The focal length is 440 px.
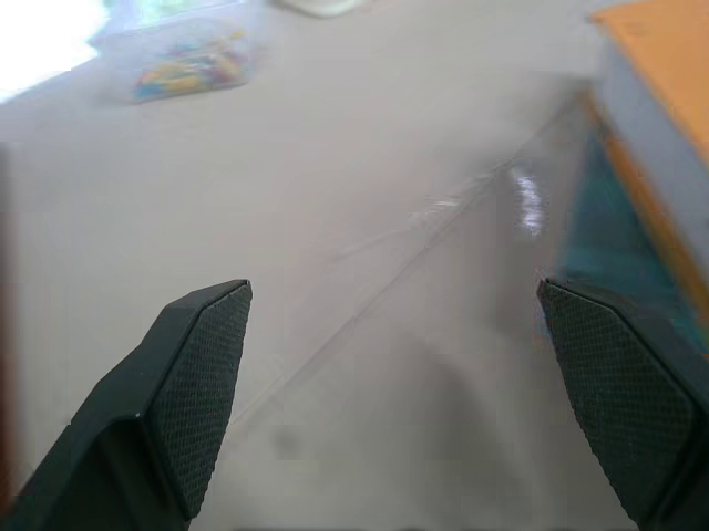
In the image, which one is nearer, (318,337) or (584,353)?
(584,353)

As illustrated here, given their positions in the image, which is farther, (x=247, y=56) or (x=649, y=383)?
(x=247, y=56)

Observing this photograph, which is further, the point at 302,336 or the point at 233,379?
the point at 302,336

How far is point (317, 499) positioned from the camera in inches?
4.31

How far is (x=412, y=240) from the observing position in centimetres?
16.6

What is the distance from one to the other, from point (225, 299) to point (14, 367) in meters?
0.125

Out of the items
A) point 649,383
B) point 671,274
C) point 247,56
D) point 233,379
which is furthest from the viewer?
point 247,56

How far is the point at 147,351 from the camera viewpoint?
66mm

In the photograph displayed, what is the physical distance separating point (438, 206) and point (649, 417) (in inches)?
4.76

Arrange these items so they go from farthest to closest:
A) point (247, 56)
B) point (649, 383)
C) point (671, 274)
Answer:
1. point (247, 56)
2. point (671, 274)
3. point (649, 383)

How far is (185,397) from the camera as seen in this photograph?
0.066m

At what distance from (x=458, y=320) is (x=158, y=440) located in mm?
100

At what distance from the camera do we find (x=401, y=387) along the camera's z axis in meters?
0.128

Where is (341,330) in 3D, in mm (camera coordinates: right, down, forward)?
(-4, 21, 145)

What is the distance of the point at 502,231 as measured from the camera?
160mm

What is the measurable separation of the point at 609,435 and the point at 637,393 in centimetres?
1.1

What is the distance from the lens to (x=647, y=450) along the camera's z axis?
6.5 cm

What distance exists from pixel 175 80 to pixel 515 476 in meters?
0.304

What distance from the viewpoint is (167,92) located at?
0.286 metres

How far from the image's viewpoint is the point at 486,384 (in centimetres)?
12.2

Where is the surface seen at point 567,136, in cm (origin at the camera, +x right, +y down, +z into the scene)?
(9.2, -5.7, 18.8)

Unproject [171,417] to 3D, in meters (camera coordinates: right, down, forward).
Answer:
(-0.026, 0.021, 0.062)
